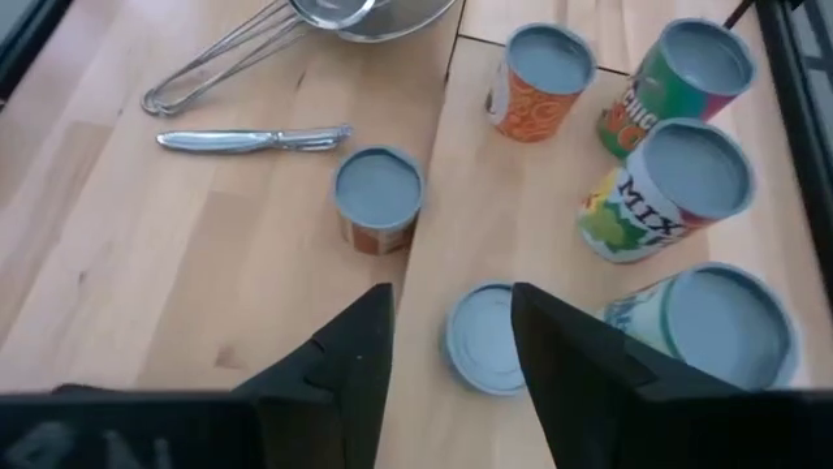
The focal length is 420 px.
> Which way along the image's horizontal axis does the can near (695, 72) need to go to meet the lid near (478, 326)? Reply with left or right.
left
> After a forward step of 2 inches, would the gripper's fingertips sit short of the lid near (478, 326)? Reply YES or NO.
YES
